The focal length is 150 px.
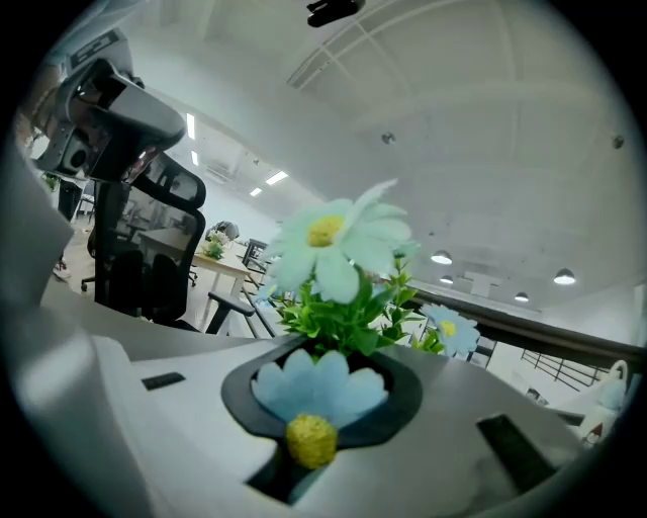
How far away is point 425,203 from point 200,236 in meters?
4.414

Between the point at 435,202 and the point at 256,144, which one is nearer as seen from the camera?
the point at 256,144

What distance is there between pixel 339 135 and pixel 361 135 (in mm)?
452

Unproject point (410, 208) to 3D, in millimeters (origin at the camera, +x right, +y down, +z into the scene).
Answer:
(2391, -1328, 3846)

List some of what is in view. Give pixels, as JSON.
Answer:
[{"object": "white daisy", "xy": [332, 243]}, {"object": "blue daisy", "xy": [318, 390]}]

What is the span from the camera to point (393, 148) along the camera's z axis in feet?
7.944

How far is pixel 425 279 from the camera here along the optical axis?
5777 mm

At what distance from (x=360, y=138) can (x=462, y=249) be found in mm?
4928

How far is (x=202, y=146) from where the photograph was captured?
4017 mm

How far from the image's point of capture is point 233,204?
6.117 m

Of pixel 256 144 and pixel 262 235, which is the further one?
pixel 262 235

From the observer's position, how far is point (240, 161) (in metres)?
4.582

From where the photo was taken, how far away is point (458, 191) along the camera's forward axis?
8.365 ft

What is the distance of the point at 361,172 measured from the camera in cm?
287.7

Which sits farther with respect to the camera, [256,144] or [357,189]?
[357,189]

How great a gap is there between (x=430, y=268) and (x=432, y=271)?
6.57 inches

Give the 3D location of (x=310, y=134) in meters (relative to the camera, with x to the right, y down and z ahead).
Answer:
(-0.232, -1.984, 2.087)

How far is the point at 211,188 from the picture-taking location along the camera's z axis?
546.4 centimetres
